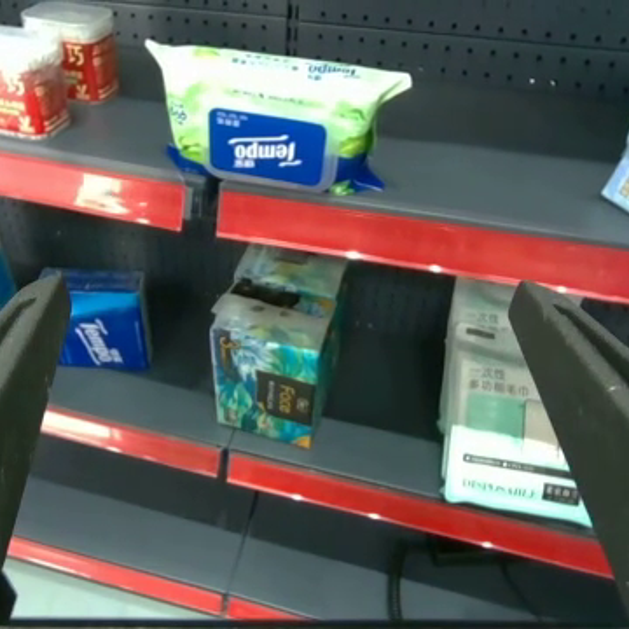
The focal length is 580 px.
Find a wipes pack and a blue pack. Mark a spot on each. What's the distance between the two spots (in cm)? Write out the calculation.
Wipes pack: pixel (273, 114), depth ≈ 44.0 cm
Blue pack: pixel (105, 341), depth ≈ 82.7 cm
Gap across the image ≈ 29.0 cm
Depth gap = 82.7 − 44.0 = 38.7 cm
Total distance = √(gap across the image² + depth gap²) = √(29.0² + 38.7²) = 48.4 cm
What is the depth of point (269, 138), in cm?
45.4
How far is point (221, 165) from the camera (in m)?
0.483
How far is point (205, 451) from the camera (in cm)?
76.8
